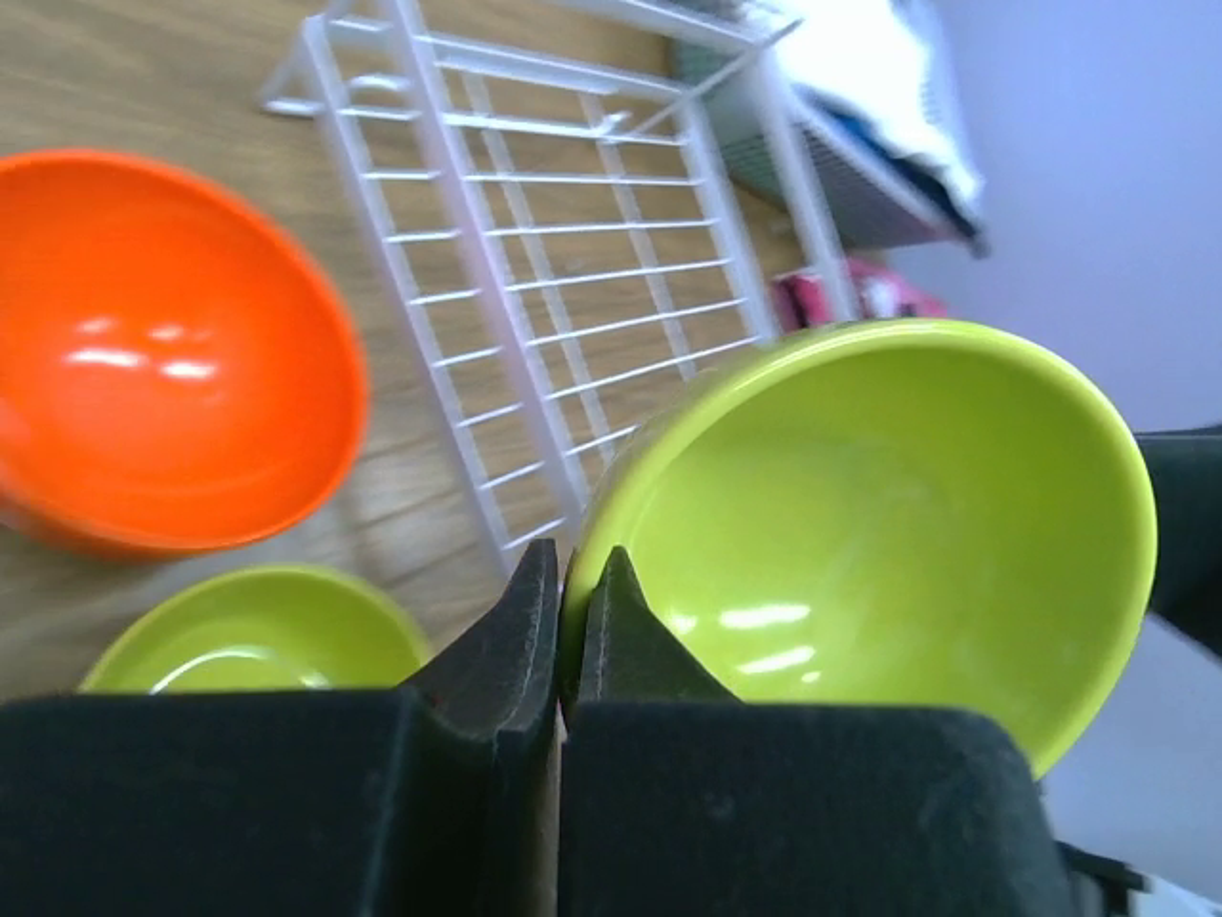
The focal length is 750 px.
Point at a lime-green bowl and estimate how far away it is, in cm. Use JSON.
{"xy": [256, 629], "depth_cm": 25.2}
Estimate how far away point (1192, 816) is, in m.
0.681
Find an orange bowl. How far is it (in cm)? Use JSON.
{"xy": [184, 390], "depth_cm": 22.9}
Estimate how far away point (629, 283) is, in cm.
46.8
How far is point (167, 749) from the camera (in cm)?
3.2
